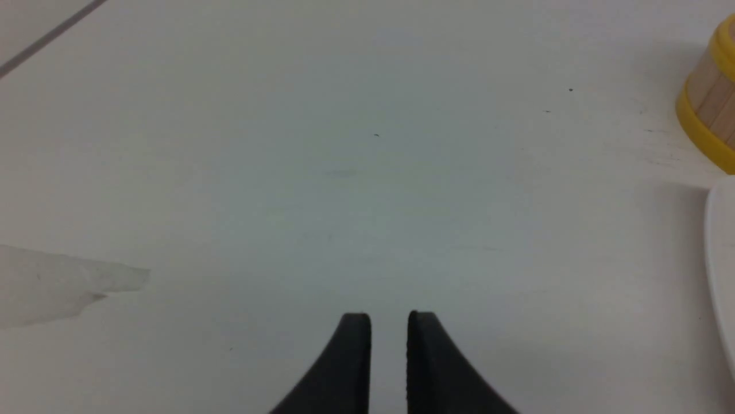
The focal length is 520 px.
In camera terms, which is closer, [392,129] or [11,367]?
[11,367]

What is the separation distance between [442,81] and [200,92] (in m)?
0.194

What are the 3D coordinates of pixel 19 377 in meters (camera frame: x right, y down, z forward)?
(-0.149, 0.070, 0.221)

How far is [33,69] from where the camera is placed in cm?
39.5

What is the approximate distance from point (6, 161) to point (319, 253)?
0.204m

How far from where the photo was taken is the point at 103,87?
1.267ft

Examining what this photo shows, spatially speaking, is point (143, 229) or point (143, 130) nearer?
point (143, 229)

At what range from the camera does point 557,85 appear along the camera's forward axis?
44.4 centimetres

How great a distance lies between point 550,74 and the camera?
0.459 m

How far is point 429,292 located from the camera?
272 millimetres

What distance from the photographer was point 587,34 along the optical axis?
0.527 metres

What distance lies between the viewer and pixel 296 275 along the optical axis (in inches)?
10.77

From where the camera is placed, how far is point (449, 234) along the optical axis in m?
0.304

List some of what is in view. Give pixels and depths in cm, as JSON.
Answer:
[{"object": "pale scrap", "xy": [58, 284], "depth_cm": 25.7}]

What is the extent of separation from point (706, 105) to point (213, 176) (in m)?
0.362

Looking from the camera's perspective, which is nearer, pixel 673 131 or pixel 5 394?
pixel 5 394

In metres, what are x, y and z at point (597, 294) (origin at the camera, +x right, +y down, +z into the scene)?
(0.123, 0.043, 0.281)

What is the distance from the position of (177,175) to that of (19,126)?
12.0 cm
